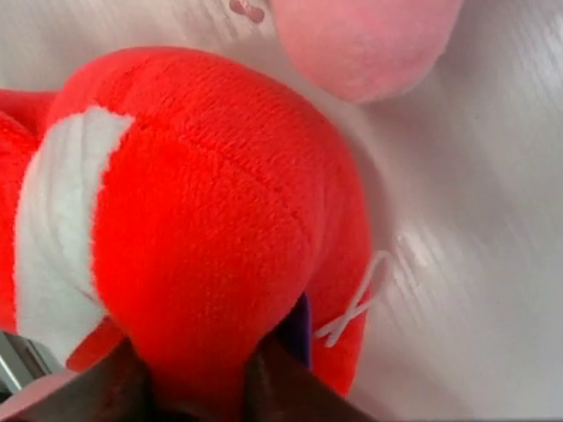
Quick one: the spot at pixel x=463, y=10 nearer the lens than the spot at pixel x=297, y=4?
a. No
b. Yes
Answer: a. No
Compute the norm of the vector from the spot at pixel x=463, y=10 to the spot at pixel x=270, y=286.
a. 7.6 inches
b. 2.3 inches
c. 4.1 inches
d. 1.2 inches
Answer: c. 4.1 inches
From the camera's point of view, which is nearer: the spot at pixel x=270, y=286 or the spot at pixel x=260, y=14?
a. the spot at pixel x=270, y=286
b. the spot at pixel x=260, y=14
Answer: a. the spot at pixel x=270, y=286
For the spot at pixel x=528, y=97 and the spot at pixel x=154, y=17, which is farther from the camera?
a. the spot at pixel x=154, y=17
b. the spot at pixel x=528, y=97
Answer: a. the spot at pixel x=154, y=17
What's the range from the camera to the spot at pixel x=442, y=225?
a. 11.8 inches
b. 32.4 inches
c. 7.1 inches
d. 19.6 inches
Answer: c. 7.1 inches
